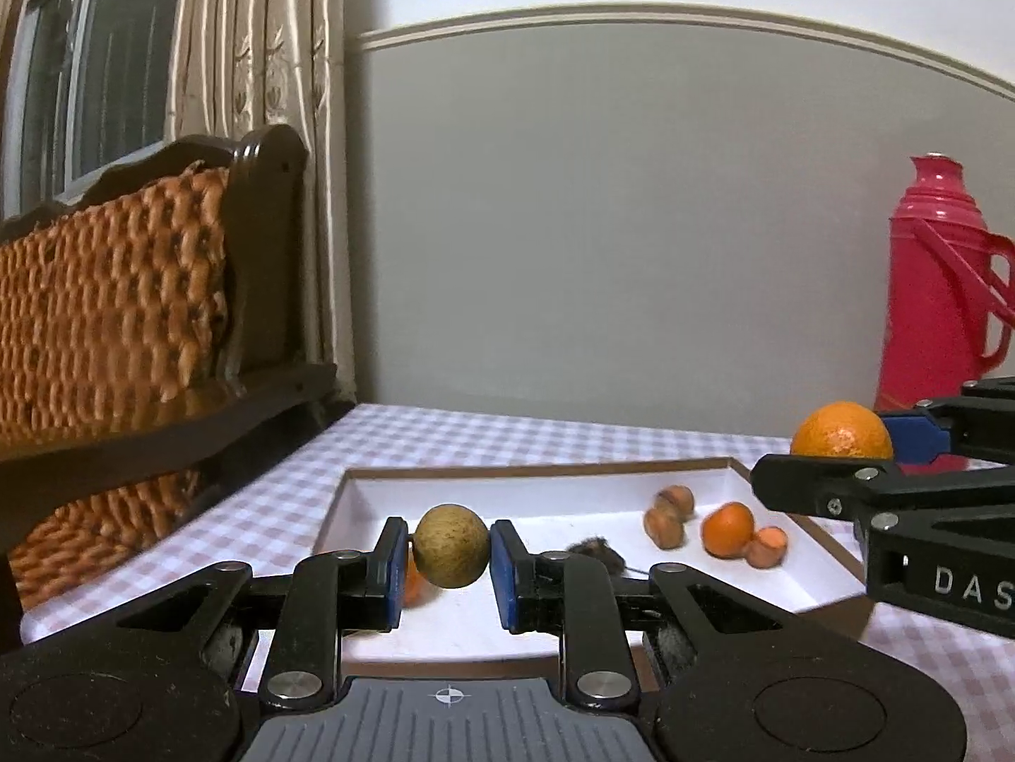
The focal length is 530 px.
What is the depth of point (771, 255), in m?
0.556
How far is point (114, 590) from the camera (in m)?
0.300
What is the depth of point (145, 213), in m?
0.634
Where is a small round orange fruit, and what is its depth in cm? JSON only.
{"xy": [726, 530], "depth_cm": 33.0}
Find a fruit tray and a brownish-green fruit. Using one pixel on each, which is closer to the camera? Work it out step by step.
Fruit tray: at (557, 505), depth ≈ 41.4 cm
Brownish-green fruit: at (451, 536), depth ≈ 14.1 cm
Comparison: 14.1 < 41.4
Answer: brownish-green fruit
